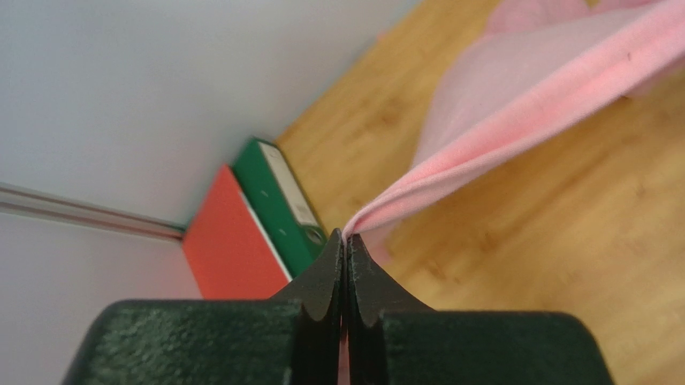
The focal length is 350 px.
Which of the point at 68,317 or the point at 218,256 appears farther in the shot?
the point at 218,256

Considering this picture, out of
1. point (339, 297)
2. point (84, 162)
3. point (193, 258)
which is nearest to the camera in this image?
point (339, 297)

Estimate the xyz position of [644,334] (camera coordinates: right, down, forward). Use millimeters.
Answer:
(351, 163, 406)

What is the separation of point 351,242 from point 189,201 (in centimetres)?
68.3

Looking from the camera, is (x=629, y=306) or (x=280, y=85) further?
(x=280, y=85)

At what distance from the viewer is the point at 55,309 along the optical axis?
1.598 ft

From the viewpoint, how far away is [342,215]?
616 mm

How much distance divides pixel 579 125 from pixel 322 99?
448 millimetres

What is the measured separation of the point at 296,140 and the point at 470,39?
372mm

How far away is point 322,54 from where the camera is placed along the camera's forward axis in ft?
2.098

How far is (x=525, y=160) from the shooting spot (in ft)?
1.680

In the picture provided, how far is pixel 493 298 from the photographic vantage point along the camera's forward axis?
48.2 centimetres

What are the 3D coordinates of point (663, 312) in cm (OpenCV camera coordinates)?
(37.2, 13.6, 40.4)

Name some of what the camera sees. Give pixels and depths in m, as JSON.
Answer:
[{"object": "red binder", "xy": [229, 253], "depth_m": 0.643}, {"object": "green binder", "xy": [281, 204], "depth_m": 0.589}]

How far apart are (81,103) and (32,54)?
7.8cm

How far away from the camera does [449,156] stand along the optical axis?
0.143 meters

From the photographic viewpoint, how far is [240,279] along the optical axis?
61.4cm

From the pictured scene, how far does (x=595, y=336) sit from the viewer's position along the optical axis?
1.390ft
